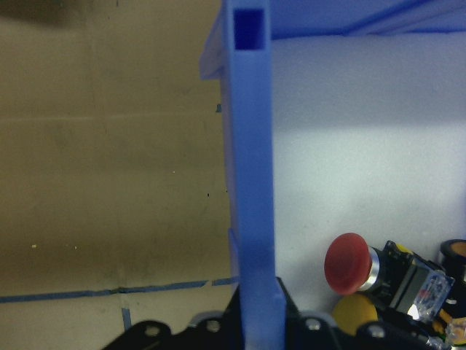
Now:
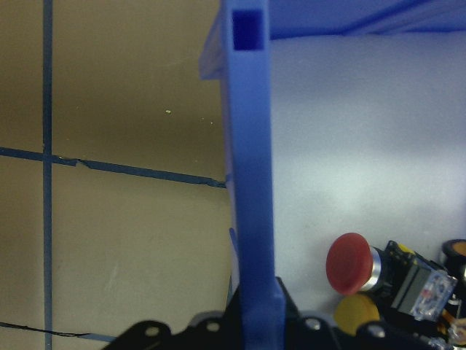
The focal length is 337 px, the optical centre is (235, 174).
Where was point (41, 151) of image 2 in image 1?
out of view
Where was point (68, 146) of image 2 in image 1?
out of view
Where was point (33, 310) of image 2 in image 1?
out of view
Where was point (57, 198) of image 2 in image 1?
out of view
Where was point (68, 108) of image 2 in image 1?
out of view
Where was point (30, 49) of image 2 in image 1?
out of view
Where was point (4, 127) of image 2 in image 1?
out of view
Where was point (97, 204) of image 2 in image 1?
out of view
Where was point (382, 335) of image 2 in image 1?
on the gripper
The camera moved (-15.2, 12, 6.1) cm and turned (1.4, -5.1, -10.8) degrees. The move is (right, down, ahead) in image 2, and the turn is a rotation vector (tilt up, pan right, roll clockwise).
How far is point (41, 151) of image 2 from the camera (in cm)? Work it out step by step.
Same point in image 1: out of view, so can't triangulate
Depth by eye ~ 39.5 cm
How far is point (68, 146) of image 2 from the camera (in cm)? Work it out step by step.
Same point in image 1: out of view, so can't triangulate
Depth by eye ~ 39.3 cm
